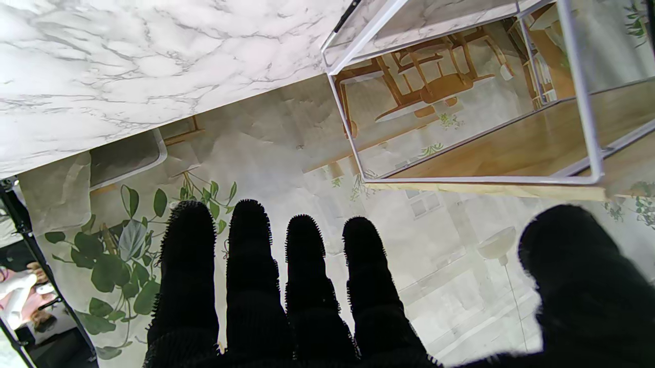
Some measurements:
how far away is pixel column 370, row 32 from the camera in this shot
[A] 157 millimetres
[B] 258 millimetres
[B] 258 millimetres
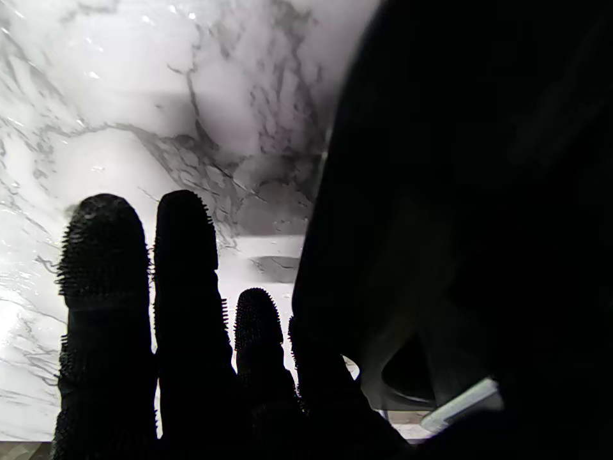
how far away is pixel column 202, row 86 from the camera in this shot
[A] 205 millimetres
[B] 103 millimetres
[B] 103 millimetres
